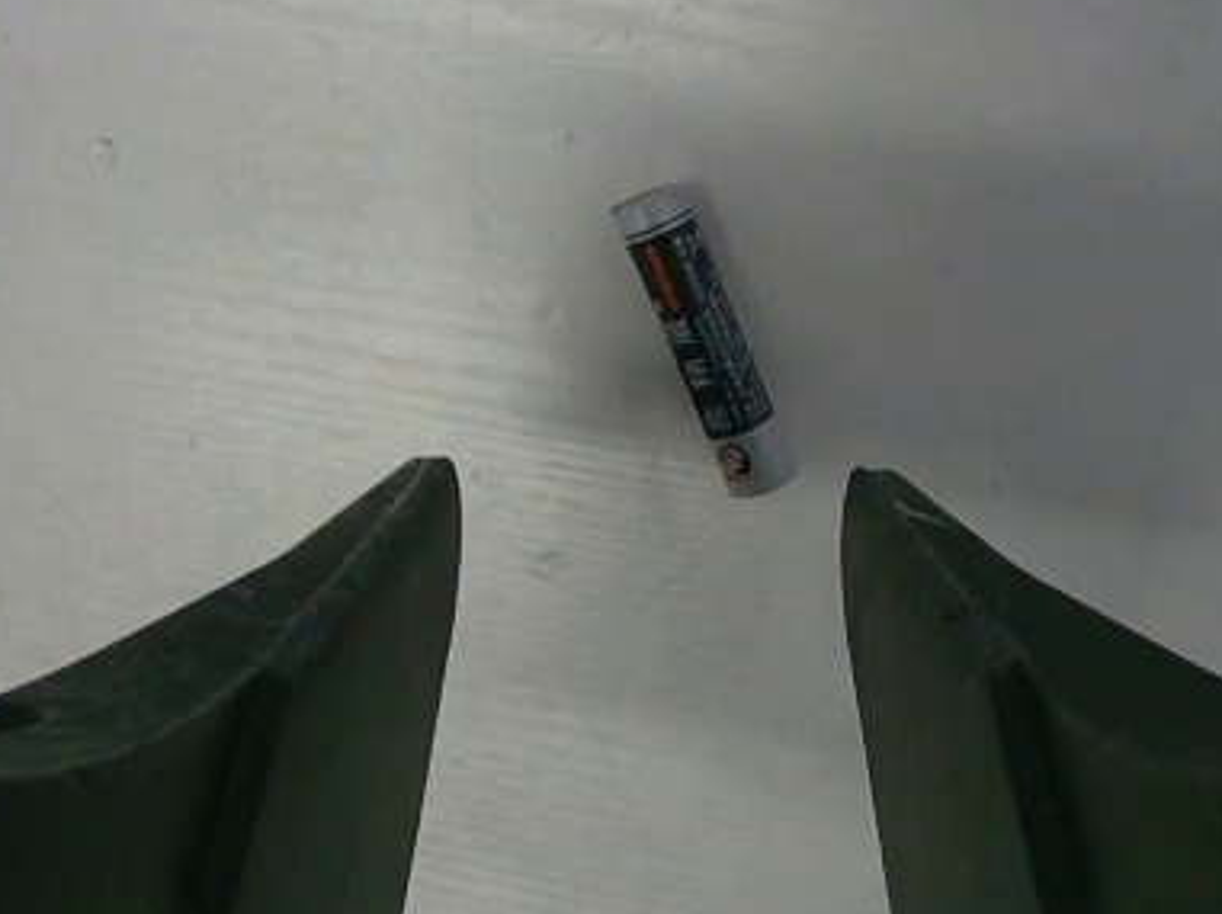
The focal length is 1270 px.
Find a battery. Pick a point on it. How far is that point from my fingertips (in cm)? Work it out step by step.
Where the fingertips would meet: pixel (645, 488), depth ≈ 14.9 cm
Battery: pixel (659, 222), depth ≈ 16.3 cm
Forward = object depth − fingertip depth = 16.3 − 14.9 = 1.4 cm
Right of the fingertips ≈ 0.2 cm
Down from the fingertips ≈ -3.2 cm
Straight-line distance = √(forward² + right² + down²) = √(1.4² + 0.2² + (-3.2)²) = 3.5 cm
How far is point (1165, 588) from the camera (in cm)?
17.6
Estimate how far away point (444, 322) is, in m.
0.18
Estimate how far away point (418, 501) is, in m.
0.12
